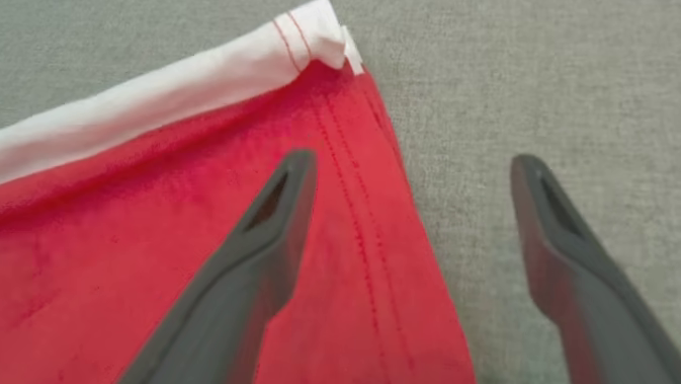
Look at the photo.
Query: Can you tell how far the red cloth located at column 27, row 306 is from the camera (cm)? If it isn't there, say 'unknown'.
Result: 15.9
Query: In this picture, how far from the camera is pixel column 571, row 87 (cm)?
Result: 15.2
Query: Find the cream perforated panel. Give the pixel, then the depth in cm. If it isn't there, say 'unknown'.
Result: unknown
